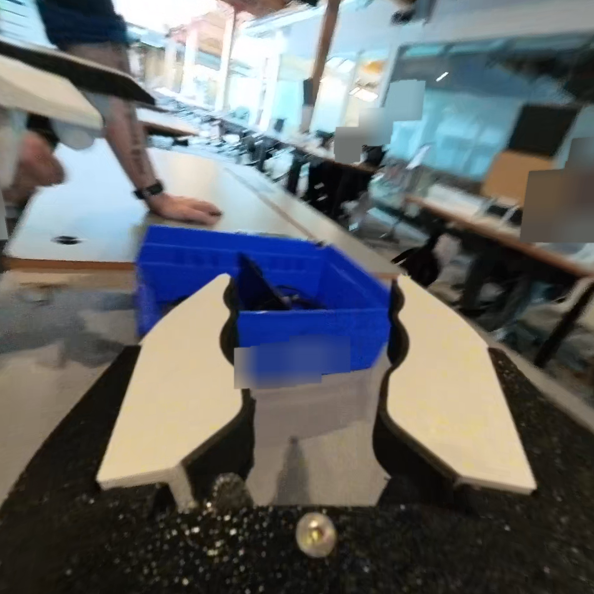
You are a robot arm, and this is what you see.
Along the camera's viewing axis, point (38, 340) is 35.8 centimeters out.
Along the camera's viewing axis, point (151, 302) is 37.8 centimeters out.
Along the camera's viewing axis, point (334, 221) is 354.7 centimeters out.
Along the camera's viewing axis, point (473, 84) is 422.2 centimeters out.
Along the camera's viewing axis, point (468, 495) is 5.8 centimeters out.
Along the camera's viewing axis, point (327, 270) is 55.8 centimeters out.
